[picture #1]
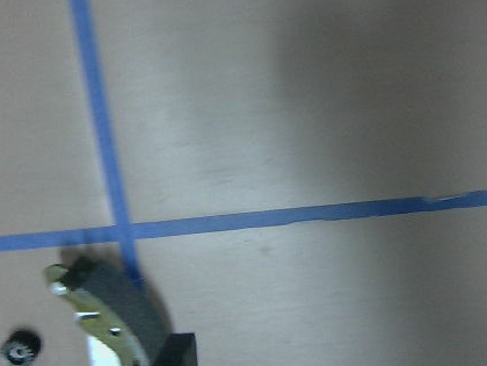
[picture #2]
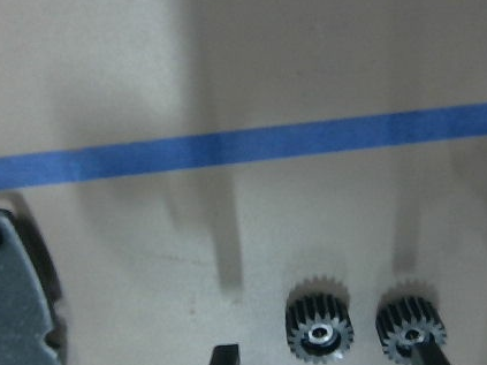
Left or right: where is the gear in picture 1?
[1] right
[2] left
2
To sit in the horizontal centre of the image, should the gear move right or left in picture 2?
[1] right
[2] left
2
